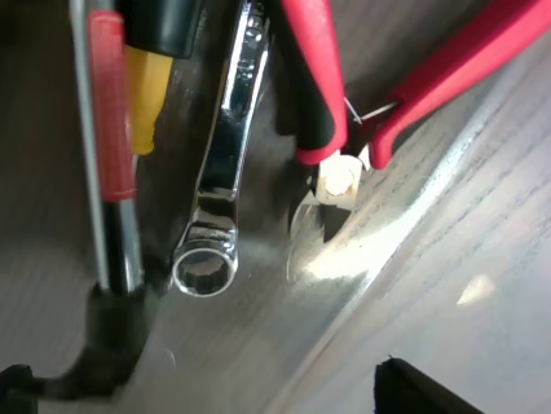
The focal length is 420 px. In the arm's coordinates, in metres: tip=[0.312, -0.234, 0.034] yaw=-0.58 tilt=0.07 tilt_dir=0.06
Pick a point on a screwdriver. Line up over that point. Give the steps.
Screwdriver: at (163, 32)
Going straight down, the gripper lands at: (210, 293)
Offset right in the image ≈ -0.010 m
Offset up in the image ≈ 0.072 m
Image right, in the arm's axes = (cos(yaw), sin(yaw)) = (cos(-0.58), sin(-0.58)) = (0.836, -0.548)
Image up, in the arm's axes = (-sin(yaw), cos(yaw)) = (0.548, 0.836)
Move = offset right × image right + offset up × image up = -0.010 × (0.836, -0.548) + 0.072 × (0.548, 0.836) = (0.031, 0.066) m
New position = tip + move = (0.312, -0.234) + (0.031, 0.066) = (0.343, -0.168) m
Length of the move = √(0.031² + 0.066²) = 0.073 m
Lined up already (within 0.02 m)? 0.073 ≥ 0.02, so no
